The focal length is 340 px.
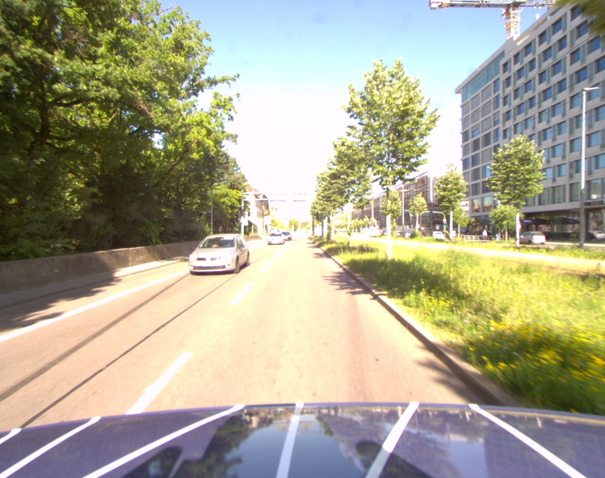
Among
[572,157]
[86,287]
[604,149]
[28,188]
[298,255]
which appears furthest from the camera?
[572,157]

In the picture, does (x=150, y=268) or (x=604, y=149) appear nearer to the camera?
(x=150, y=268)

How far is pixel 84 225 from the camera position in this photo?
13.2 m

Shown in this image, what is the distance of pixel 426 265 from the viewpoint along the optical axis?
10876 mm

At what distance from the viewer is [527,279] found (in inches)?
342

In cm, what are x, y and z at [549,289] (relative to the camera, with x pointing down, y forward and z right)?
(109, 739, 533)

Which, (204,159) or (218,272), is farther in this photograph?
(204,159)

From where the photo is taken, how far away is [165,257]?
61.1 feet

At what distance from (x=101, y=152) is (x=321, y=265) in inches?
451

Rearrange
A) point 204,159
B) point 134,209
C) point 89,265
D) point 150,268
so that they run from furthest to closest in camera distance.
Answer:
point 204,159 → point 134,209 → point 150,268 → point 89,265

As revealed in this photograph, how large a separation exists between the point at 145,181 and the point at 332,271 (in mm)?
13788

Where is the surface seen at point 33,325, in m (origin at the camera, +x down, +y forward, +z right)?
(1.66, 6.48, -5.17)

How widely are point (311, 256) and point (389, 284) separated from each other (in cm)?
1161

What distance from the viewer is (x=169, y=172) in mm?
20495

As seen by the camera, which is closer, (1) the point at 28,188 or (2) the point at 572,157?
(1) the point at 28,188

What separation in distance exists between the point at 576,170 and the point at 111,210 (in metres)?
52.0

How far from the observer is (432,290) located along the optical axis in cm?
723

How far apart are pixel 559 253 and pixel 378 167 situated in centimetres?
1115

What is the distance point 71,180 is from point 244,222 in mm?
34167

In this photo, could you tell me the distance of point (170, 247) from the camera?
1928 cm

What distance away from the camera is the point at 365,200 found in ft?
72.2

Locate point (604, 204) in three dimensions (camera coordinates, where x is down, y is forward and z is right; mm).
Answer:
(-4014, 39051, 34599)

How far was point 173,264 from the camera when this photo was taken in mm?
17159
